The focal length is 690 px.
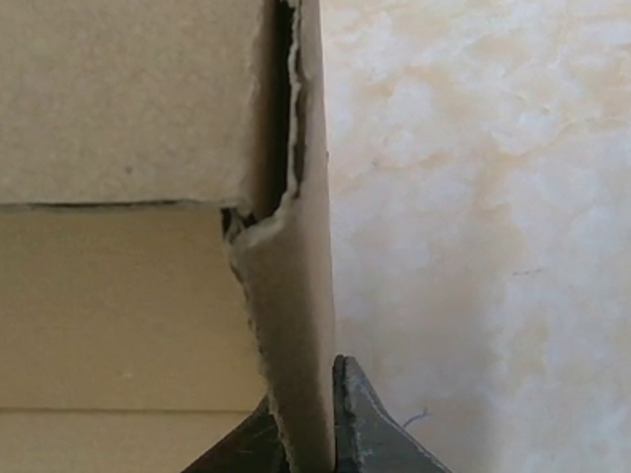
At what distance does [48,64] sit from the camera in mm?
72

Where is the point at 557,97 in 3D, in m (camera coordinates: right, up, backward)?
(0.119, 0.068, -0.336)

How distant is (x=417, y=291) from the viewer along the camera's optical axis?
320 millimetres

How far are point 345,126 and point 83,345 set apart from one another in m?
0.219

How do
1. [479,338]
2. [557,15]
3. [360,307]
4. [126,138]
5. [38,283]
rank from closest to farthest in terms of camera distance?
[126,138] < [38,283] < [479,338] < [360,307] < [557,15]

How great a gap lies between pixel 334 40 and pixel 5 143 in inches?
14.14

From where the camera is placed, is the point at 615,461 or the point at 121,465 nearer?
the point at 121,465

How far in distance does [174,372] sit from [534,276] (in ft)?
0.558

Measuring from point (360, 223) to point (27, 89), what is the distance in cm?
28.3

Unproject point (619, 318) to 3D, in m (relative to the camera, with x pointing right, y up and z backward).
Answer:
(0.127, -0.034, -0.280)

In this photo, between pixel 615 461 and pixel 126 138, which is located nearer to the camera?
pixel 126 138

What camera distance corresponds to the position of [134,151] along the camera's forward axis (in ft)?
0.216

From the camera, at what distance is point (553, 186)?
31.6cm

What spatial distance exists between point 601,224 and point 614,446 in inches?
3.82

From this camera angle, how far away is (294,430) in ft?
0.277

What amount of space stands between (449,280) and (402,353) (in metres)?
0.040

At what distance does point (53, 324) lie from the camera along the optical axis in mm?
191

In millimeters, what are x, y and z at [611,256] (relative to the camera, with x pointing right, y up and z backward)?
(128, -9, -292)

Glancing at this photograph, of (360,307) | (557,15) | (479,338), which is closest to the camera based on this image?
(479,338)

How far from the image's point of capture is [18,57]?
0.072 metres

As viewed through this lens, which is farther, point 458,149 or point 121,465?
point 458,149

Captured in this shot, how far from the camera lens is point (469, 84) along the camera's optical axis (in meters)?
0.359

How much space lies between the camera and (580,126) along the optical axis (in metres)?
0.324
